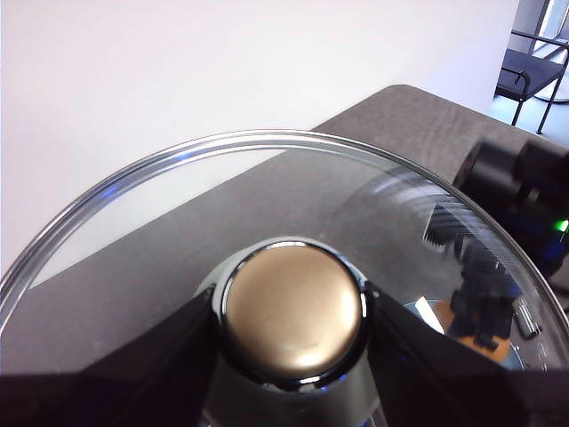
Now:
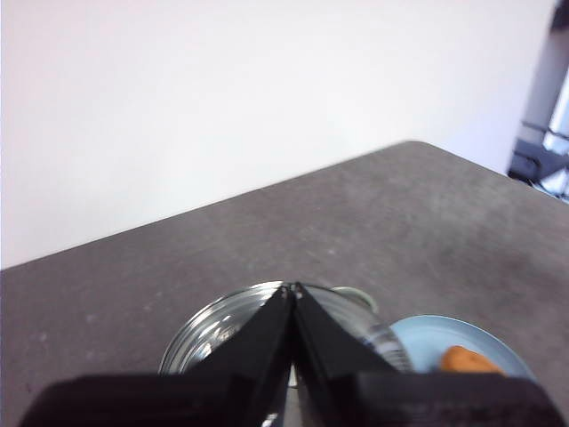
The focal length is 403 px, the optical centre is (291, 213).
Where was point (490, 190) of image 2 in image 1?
[477, 140]
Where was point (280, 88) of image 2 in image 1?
[247, 65]
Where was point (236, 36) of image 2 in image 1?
[189, 21]
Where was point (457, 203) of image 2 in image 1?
[444, 160]
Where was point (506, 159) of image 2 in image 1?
[495, 80]
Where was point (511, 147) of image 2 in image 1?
[499, 66]
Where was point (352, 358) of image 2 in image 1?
on the gripper
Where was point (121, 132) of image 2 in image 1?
[87, 148]
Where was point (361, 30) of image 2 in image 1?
out of view
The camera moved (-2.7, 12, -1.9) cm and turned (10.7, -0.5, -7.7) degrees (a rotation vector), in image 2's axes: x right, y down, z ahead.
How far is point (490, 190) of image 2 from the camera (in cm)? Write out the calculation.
Match in image 1: (477, 140)
Lens distortion: small
Without the rotation = (477, 140) rotated by (-10.7, 0.5, 7.7) degrees = (482, 241)
Disparity in y = 241 − 190 = 51 px
Pixels from centre = 241 − 213 = 28 px
Depth = (focal length × move down − pixels from centre × move ahead) ÷ disparity = (403 × 12 − 28 × (-1.9)) ÷ 51 = (4836 − (-53.2)) ÷ 51 = 4889.2 ÷ 51 = 95.9 cm
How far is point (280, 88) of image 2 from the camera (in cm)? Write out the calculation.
Match in image 1: (247, 65)
Lens distortion: small
Without the rotation = (247, 65) rotated by (-10.7, 0.5, 7.7) degrees = (267, 142)
Disparity in y = 142 − 88 = 54 px
Pixels from centre = 142 − 213 = -71 px
Depth = (focal length × move down − pixels from centre × move ahead) ÷ disparity = (403 × 12 − (-71) × (-1.9)) ÷ 54 = (4836 − 134.9) ÷ 54 = 4701.1 ÷ 54 = 87.1 cm
